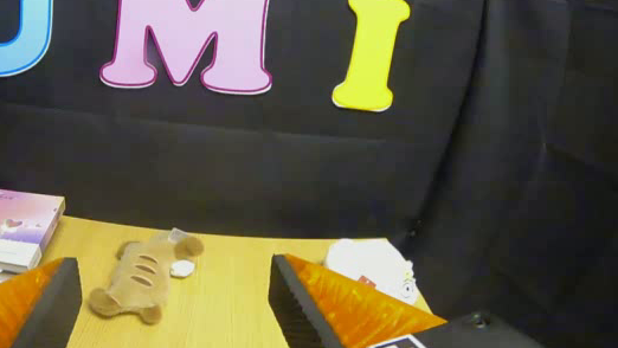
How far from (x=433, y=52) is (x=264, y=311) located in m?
0.788

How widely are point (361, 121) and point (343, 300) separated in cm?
84.8

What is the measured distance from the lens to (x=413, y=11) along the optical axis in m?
0.871

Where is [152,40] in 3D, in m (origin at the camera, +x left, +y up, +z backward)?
(0.313, 0.314, -0.704)

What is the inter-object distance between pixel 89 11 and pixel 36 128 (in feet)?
1.085

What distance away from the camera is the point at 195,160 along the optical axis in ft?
2.773

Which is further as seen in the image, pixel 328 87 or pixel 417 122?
pixel 417 122

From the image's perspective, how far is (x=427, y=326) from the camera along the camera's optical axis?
0.345 ft

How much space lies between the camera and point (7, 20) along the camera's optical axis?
581mm

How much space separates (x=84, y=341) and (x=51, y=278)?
485 mm

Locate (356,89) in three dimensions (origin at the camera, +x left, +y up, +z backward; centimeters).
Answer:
(-12.0, 22.1, -90.1)

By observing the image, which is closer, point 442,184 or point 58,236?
point 58,236

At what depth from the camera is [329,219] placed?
104.3 cm

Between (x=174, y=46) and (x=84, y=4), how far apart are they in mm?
224

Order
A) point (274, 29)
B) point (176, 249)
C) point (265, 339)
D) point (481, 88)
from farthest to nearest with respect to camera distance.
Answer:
point (481, 88) > point (274, 29) > point (176, 249) > point (265, 339)

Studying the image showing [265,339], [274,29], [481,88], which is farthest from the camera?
[481,88]

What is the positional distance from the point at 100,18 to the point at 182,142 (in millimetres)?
362

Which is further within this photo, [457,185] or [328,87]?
[457,185]

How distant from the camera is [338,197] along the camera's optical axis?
1.016 metres

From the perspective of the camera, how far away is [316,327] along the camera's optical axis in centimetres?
10.7

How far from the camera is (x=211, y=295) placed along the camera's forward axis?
63.4 cm

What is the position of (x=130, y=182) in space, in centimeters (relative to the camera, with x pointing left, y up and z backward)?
(40.0, -3.2, -82.0)

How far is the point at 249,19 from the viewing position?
0.747 meters
